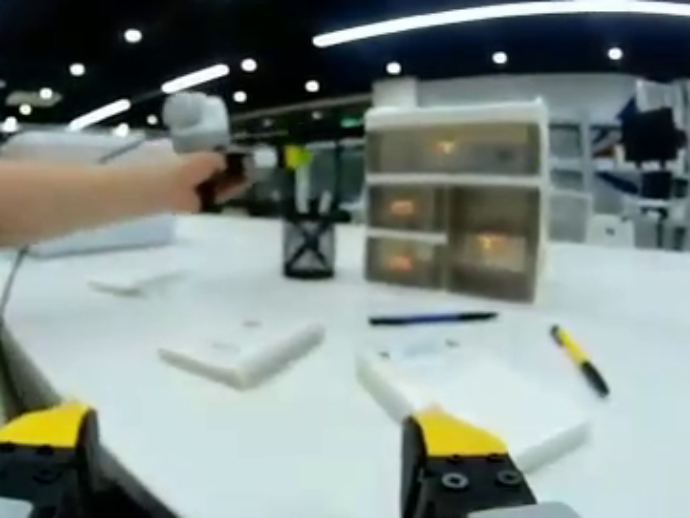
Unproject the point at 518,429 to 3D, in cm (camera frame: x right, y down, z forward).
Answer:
(9.2, 8.5, 18.0)

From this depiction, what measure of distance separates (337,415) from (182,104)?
379 millimetres

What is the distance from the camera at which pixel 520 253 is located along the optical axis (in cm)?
42.4

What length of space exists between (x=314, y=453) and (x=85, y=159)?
718 millimetres

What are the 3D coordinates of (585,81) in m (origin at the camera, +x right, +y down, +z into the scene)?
(3.323, -2.172, 4.301)

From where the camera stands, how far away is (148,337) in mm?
316

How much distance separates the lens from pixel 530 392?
217 mm

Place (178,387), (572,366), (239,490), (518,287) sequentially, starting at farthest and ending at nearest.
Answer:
(518,287)
(572,366)
(178,387)
(239,490)

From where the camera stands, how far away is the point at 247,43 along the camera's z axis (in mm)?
4263

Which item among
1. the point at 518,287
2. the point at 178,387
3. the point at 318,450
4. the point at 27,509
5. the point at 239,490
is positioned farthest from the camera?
the point at 518,287

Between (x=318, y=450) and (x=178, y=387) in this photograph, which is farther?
(x=178, y=387)

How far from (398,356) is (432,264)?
225 millimetres

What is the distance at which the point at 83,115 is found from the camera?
475.5 cm

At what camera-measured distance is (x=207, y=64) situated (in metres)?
4.718

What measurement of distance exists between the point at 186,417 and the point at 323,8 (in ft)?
13.898

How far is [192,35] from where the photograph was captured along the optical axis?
3.869 metres

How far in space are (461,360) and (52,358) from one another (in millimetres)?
300

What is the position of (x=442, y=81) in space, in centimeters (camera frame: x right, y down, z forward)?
(148.9, -246.1, 529.3)

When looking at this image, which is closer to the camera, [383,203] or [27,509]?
[27,509]

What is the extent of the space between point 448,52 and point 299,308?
542.0cm

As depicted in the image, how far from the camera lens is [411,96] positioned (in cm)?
535.4

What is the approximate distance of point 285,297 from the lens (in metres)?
0.476

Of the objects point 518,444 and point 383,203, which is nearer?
point 518,444
